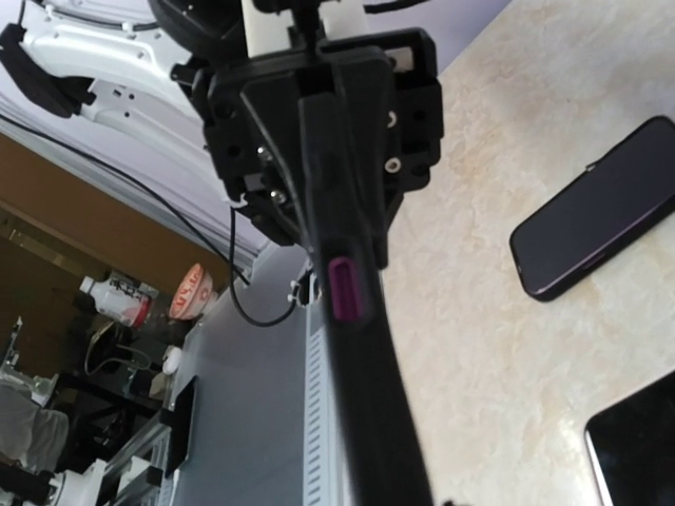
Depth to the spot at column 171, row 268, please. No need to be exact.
178 cm.
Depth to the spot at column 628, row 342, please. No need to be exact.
29 cm.
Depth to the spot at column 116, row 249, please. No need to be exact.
170 cm.
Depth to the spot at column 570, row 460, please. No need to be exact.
29 cm.
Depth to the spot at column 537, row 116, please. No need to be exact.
47 cm.
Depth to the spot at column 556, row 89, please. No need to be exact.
47 cm.
